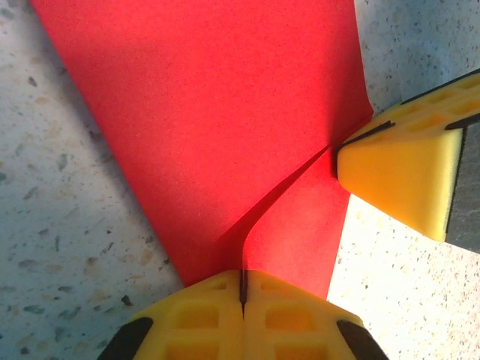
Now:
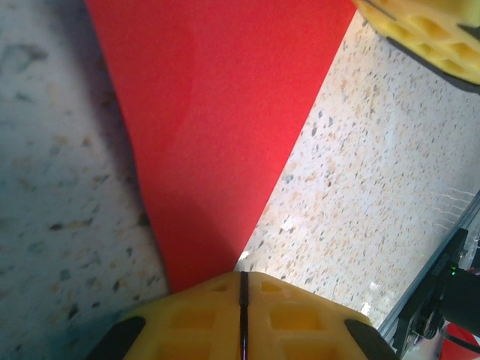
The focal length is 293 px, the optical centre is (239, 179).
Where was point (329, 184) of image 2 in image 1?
[366, 287]
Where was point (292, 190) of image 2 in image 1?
hidden
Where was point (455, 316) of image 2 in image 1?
out of view
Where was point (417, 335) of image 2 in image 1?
out of view
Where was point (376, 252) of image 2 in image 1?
[440, 310]
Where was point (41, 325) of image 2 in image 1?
out of view
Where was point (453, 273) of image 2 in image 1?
out of view
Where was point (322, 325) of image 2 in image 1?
on the gripper
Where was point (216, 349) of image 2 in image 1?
on the gripper
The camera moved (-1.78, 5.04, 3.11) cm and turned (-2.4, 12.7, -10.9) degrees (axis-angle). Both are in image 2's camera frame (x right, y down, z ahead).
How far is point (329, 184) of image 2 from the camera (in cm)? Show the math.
Same point in image 1: (366, 287)
Lens distortion: small
With the camera's turn undone = (366, 287) rotated by (2.4, -12.7, 10.9) degrees = (274, 282)
Disparity in y = 282 - 184 = 98 px
Pixels from centre = 282 - 179 = 103 px
Depth = (focal length * move down - pixels from centre * move ahead) / disparity = (293 * 5.04 - 103 * 3.11) / 98 = (1476.72 - 320.33) / 98 = 1156.39 / 98 = 11.8 cm
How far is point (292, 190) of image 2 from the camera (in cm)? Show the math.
Same point in image 1: hidden, so can't triangulate
Depth by eye: about 10.0 cm
